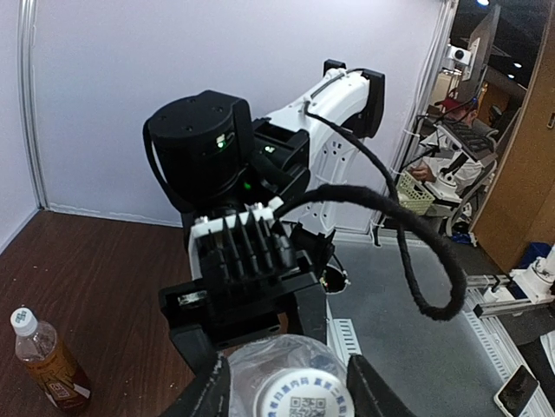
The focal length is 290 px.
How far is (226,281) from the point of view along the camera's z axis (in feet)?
0.307

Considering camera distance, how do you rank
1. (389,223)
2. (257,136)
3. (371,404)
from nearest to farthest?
(371,404) < (257,136) < (389,223)

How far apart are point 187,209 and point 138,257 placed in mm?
479

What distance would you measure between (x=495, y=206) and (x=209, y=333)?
3.035 meters

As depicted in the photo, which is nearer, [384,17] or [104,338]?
[104,338]

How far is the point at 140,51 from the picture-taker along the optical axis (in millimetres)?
531

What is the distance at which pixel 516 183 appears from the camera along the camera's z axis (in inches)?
81.79

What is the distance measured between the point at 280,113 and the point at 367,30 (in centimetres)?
45.1

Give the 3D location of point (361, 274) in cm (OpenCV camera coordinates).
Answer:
(18.8, 14.0, 69.6)

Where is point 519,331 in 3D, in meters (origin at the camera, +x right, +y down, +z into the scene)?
(0.678, 0.330, 0.614)

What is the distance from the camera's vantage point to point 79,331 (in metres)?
0.402

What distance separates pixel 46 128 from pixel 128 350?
62.0 cm

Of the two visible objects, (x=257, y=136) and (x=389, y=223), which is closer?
(x=257, y=136)

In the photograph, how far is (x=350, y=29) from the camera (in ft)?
1.823

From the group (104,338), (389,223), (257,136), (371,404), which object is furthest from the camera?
(389,223)

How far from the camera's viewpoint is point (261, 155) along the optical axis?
0.227m

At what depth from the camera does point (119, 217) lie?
71.6 cm

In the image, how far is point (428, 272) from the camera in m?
0.752

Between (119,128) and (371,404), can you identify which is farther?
(119,128)

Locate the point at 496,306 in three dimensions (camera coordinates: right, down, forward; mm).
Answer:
(578, 243, 631)

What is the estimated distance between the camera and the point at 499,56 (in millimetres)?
3466

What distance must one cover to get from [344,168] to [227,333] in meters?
0.370

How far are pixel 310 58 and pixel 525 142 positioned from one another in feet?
8.345
